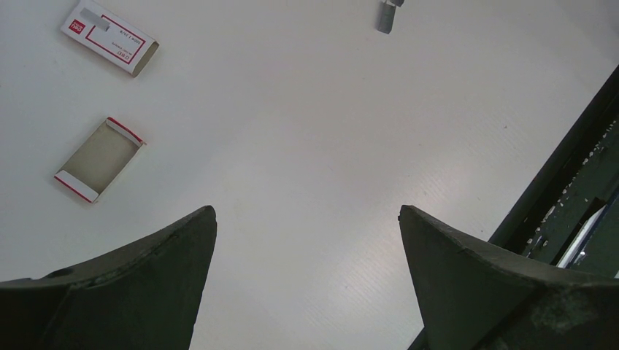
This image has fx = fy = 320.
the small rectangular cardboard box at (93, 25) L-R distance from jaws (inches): left 8
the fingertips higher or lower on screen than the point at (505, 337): higher
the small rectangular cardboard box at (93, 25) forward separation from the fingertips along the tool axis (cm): 20
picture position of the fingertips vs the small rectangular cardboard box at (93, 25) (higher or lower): lower
